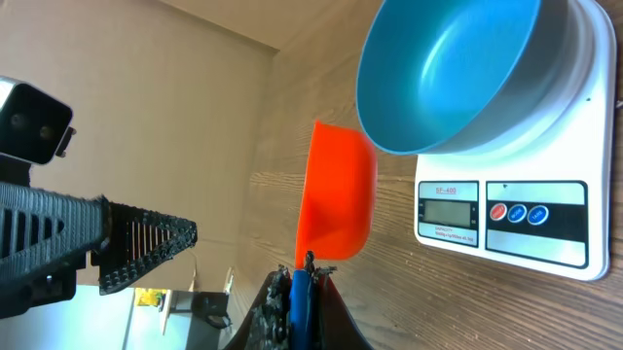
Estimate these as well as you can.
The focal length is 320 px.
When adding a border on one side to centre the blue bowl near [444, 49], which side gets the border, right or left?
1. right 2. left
1.
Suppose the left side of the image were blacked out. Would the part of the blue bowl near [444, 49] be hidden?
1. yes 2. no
2.
